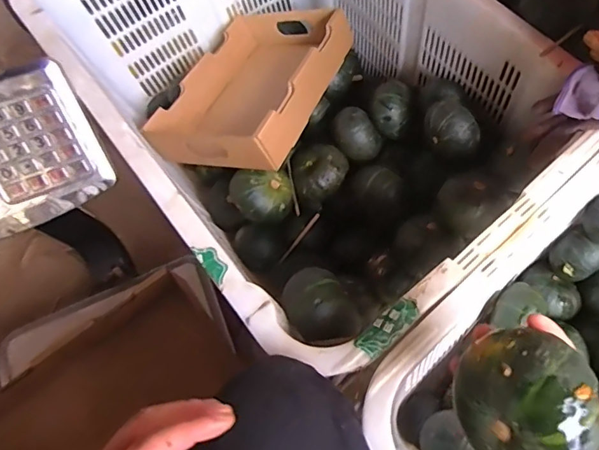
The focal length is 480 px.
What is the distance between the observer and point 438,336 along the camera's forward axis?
0.429 meters

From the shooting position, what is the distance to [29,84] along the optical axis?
1.806 feet

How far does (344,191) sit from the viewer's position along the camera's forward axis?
71.1 cm

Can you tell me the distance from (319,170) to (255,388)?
39.5 cm

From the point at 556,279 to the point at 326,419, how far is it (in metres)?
0.449

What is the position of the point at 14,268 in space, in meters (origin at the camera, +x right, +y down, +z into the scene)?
(-0.438, 0.060, 0.877)

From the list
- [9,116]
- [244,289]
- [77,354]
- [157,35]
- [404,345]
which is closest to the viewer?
[404,345]

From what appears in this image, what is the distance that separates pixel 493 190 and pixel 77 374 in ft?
2.040

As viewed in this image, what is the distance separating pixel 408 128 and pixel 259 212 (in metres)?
0.263

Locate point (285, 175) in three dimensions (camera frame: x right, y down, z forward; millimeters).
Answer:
(-14, -77, 727)

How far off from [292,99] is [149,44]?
307 mm

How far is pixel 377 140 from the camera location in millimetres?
713

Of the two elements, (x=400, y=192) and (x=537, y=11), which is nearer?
(x=537, y=11)

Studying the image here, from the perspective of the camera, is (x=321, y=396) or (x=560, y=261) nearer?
(x=321, y=396)

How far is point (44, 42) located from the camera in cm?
61.1

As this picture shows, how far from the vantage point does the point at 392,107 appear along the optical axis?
2.258 ft

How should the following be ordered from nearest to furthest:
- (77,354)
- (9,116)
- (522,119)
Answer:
(9,116), (522,119), (77,354)

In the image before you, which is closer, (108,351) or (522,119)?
(522,119)

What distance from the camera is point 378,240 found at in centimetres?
67.1

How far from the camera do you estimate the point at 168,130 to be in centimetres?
77.6

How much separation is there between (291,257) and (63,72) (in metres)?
0.359

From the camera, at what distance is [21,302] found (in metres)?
0.876

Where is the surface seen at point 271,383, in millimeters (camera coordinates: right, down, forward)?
(-16, 115, 383)
